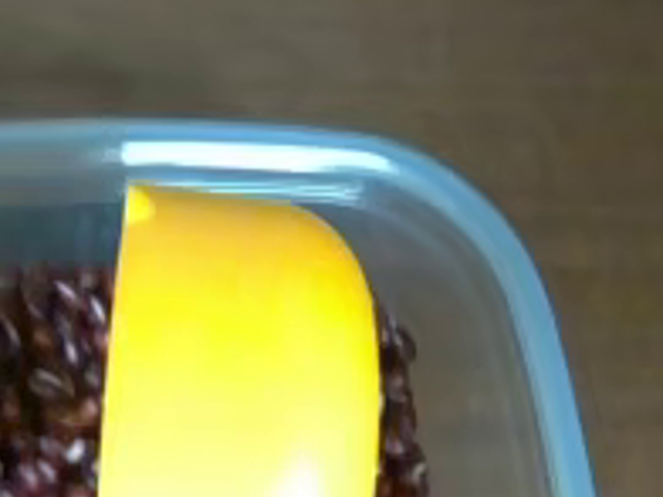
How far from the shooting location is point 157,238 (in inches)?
3.90

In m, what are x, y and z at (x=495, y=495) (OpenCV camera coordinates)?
(0.030, 0.047, 0.213)

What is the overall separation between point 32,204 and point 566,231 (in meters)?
0.174

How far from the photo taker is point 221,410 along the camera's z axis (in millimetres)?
94

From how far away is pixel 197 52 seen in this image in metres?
0.300

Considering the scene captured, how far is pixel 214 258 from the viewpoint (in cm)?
10.0

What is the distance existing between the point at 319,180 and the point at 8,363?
0.068 meters

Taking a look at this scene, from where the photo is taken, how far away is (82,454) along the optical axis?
201mm

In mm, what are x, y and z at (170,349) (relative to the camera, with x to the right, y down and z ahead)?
(-14, 9, 94)

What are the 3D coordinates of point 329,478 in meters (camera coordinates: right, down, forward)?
(0.000, 0.020, 0.097)

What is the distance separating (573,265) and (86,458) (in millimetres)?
167

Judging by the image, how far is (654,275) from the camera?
33.2cm

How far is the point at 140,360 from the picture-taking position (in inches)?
3.66

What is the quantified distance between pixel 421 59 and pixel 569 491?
0.159 meters

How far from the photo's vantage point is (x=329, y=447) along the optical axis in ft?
0.319

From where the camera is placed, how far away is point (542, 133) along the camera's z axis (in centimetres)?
33.5
